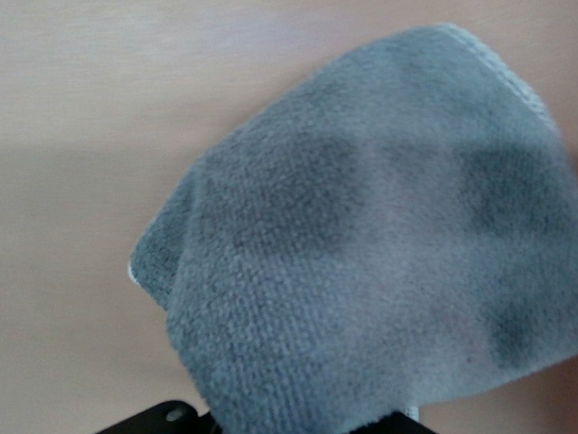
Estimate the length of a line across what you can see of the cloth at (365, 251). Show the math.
Real size ≈ 10.7 cm
Endpoints: (293, 90), (433, 402)
Size in the image = √((433 - 293)² + (402 - 90)²) = 342 px
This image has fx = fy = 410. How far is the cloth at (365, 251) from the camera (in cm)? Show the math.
Distance from the camera = focal length × real size / size in the image = 410 × 10.7 / 342 = 12.8 cm
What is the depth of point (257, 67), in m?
0.143
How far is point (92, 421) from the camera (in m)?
0.183
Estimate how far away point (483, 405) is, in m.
0.181
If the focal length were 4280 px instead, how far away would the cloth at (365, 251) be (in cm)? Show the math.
Distance from the camera = focal length × real size / size in the image = 4280 × 10.7 / 342 = 133.9 cm
